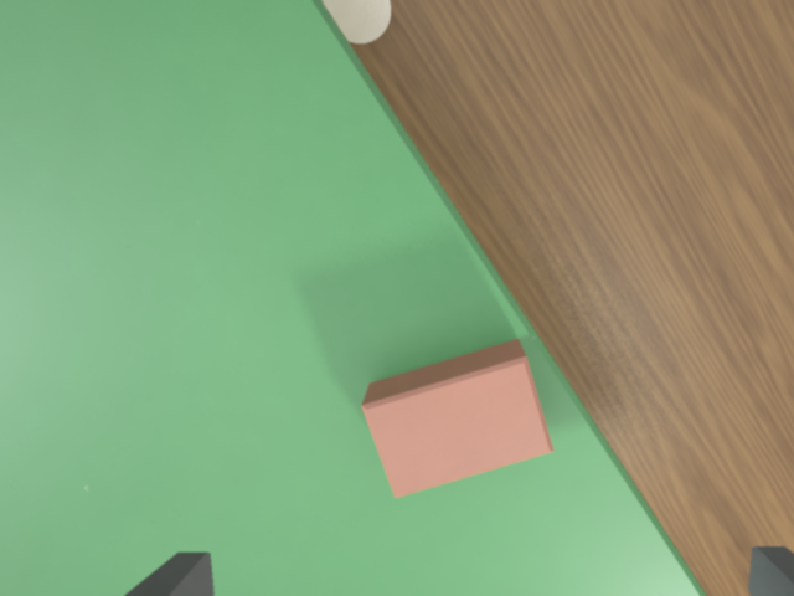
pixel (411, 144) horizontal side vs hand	left
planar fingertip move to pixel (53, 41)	left: 12.1 centimetres, up: 10.7 centimetres
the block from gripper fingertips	7.5 centimetres
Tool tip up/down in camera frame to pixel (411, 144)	up
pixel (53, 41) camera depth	17.1 centimetres
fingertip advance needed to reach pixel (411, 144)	9.6 centimetres
